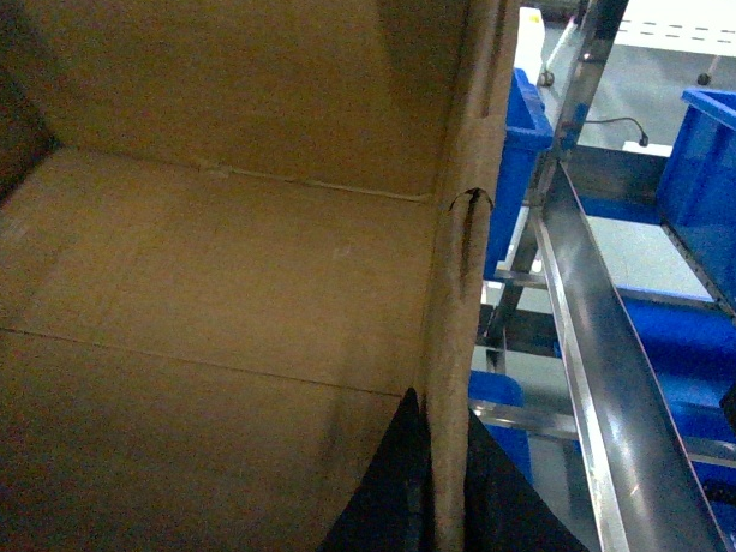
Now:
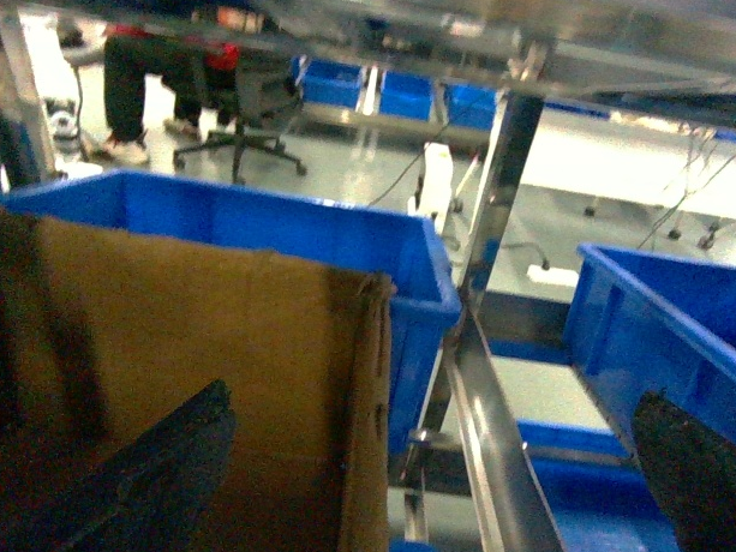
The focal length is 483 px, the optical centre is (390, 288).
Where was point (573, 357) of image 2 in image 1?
[664, 216]
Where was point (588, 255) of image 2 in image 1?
[694, 98]
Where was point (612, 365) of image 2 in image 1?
[708, 220]
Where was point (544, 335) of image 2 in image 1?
[635, 192]
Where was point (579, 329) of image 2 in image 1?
[674, 186]
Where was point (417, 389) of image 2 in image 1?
[508, 218]
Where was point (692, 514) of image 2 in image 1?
on the gripper
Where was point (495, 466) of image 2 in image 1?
[577, 294]
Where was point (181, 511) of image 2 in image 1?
on the gripper
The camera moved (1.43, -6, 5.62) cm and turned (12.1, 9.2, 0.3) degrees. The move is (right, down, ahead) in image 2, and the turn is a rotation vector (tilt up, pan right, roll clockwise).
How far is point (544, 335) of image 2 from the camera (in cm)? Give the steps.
In image 1: (635, 192)
Lens distortion: small
With the camera's turn undone = (635, 192) rotated by (-12.1, -9.2, -0.3) degrees = (540, 297)
Shift in y = 297 − 335 = -38 px
Pixels from centre = 297 − 288 = 9 px
Depth = (focal length × move down − pixels from centre × move ahead) ÷ shift = (483 × (-6) − 9 × 5.62) ÷ (-38) = (-2898 − 50.58) ÷ (-38) = -2948.58 ÷ (-38) = 77.6 cm
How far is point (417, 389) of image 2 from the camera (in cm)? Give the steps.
In image 1: (508, 218)
Lens distortion: small
With the camera's turn undone = (508, 218) rotated by (-12.1, -9.2, -0.3) degrees = (427, 321)
Shift in y = 321 − 389 = -68 px
Pixels from centre = 321 − 288 = 33 px
Depth = (focal length × move down − pixels from centre × move ahead) ÷ shift = (483 × (-6) − 33 × 5.62) ÷ (-68) = (-2898 − 185.46) ÷ (-68) = -3083.46 ÷ (-68) = 45.3 cm
